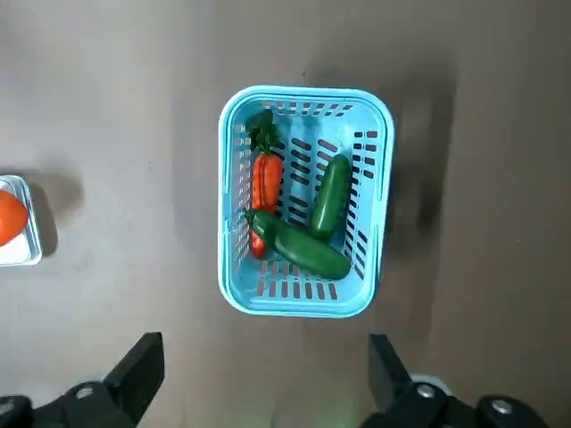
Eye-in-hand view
Depth aside, aligning with the basket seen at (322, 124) needs a move of 6 cm to the right and 15 cm up.
The forward distance from the fingertips along the tool axis to the basket is 40 cm.
